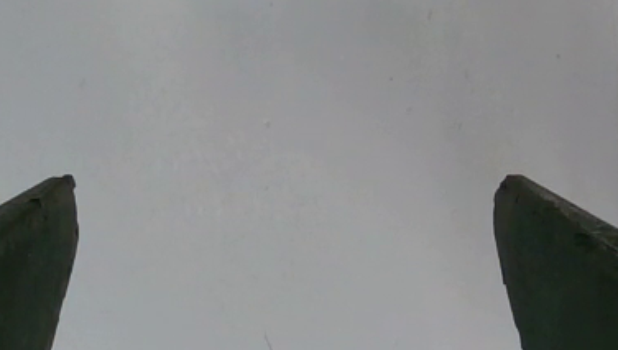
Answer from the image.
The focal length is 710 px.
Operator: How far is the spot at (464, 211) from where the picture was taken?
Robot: 39.4 cm.
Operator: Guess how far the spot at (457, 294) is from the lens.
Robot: 39.8 cm.
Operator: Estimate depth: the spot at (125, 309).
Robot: 30.1 cm.
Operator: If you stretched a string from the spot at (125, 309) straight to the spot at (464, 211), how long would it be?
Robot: 19.0 cm.
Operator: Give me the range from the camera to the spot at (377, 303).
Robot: 37.0 cm.
